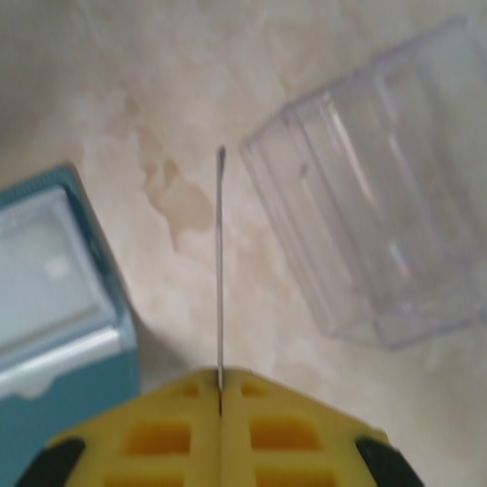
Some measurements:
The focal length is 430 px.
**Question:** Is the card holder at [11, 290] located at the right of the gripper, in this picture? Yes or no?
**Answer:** No.

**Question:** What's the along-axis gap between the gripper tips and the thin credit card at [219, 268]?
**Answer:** About 4.5 inches.

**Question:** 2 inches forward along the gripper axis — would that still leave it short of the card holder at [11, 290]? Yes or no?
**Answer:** Yes.

